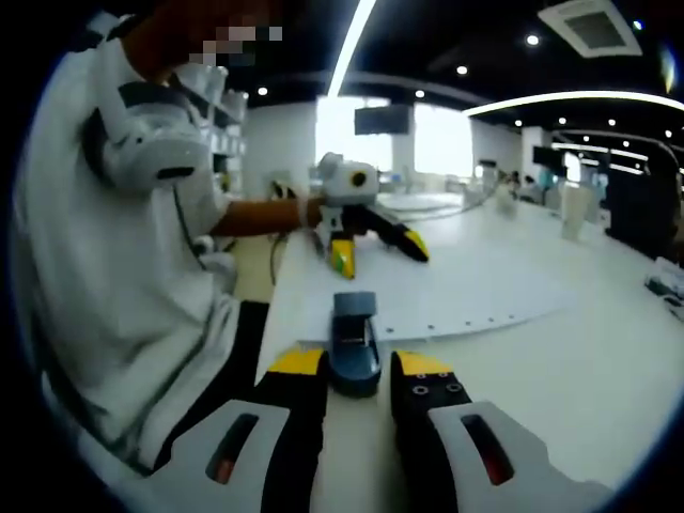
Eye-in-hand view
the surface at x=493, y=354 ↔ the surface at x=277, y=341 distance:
15.5cm.
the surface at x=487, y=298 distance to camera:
18.9cm.
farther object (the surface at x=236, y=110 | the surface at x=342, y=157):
The surface at x=236, y=110.
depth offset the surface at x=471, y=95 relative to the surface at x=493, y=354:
355.5cm.
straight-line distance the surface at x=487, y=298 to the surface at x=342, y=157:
26.4cm.
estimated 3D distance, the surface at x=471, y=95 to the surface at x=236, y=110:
468.3cm.
